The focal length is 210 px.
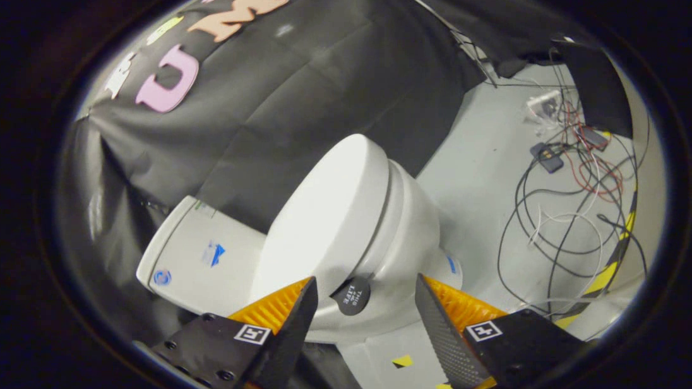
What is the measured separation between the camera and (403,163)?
0.81 m

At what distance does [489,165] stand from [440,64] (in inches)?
21.90

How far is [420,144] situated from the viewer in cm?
79.3

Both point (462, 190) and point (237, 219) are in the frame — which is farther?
point (237, 219)

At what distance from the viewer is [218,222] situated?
1.647ft

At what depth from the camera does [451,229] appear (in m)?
0.56

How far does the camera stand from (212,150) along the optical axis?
633 millimetres

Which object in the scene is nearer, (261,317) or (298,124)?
(261,317)

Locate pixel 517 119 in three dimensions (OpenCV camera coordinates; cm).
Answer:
(64.6, -34.8, 54.3)

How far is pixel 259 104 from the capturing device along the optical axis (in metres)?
0.60

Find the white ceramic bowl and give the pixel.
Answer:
[411, 231]

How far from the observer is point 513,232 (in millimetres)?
389

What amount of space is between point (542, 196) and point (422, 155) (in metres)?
0.53

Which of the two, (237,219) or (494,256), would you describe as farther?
(237,219)

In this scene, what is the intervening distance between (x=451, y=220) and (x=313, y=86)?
68.2 centimetres

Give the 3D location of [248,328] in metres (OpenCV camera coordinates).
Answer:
(-0.045, 0.065, 0.064)

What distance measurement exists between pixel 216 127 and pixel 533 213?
1.02 m

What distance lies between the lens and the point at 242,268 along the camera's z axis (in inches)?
17.51
